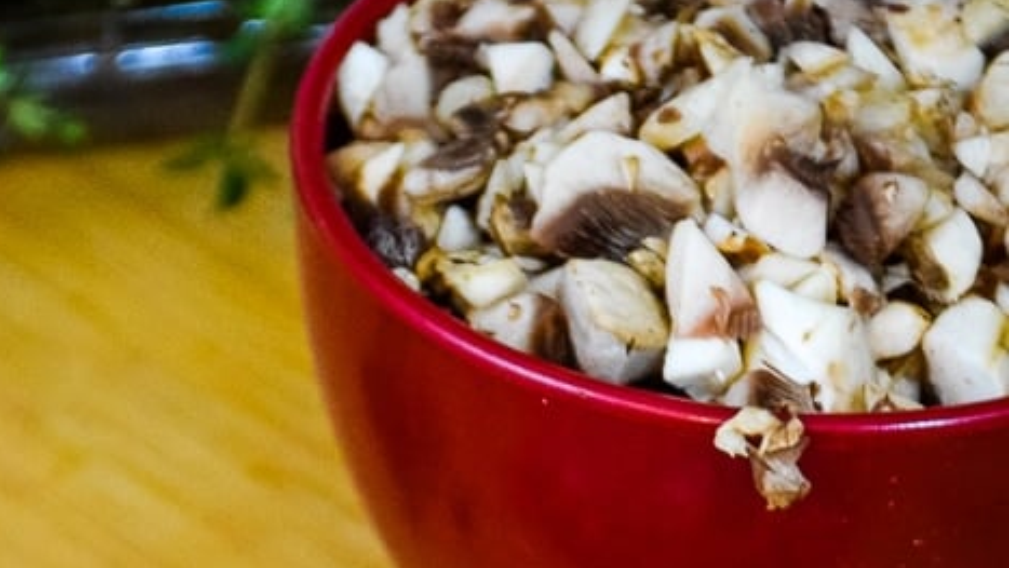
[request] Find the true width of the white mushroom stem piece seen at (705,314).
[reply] A grasp on the white mushroom stem piece seen at (705,314) requires a jaw opening of about 9 mm.
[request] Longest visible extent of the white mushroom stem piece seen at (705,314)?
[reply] The true length of the white mushroom stem piece seen at (705,314), not its pixel size, is 18 mm.
